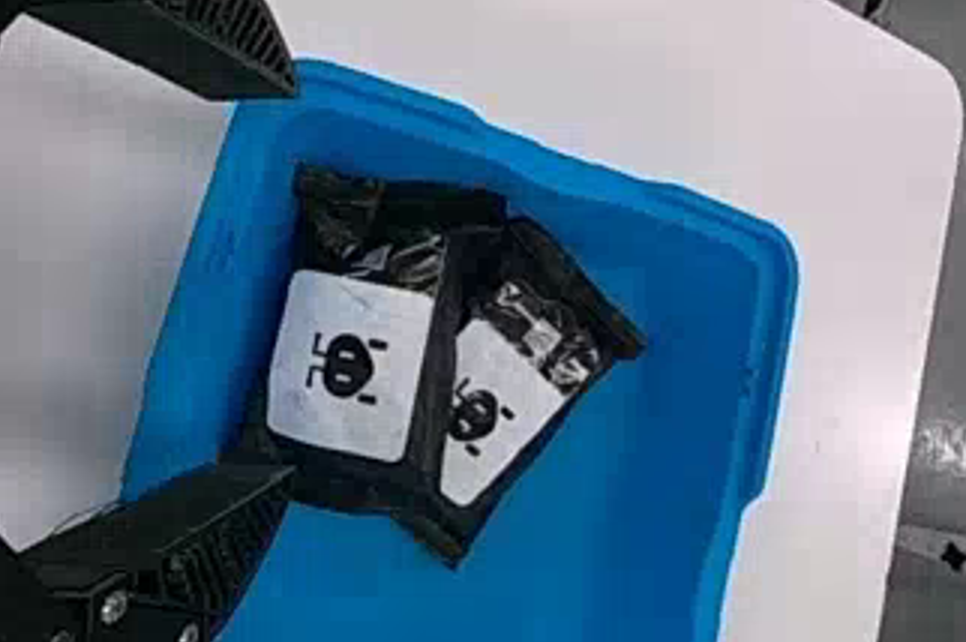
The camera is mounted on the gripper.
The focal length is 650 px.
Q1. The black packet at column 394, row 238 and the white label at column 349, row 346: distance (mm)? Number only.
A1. 46

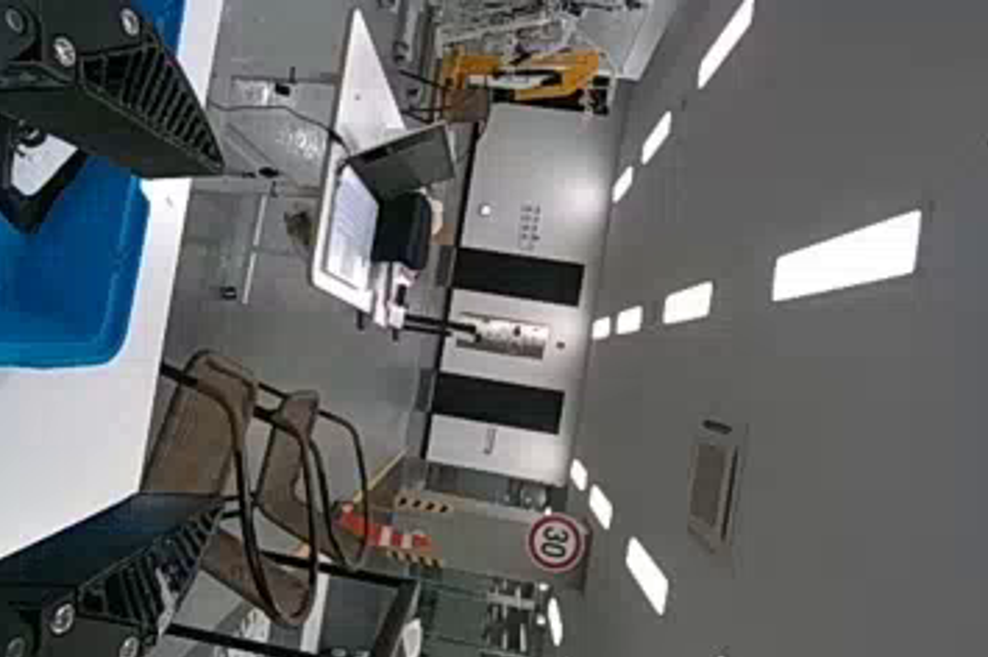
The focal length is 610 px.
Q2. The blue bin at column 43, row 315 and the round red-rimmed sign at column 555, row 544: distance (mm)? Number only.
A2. 4890

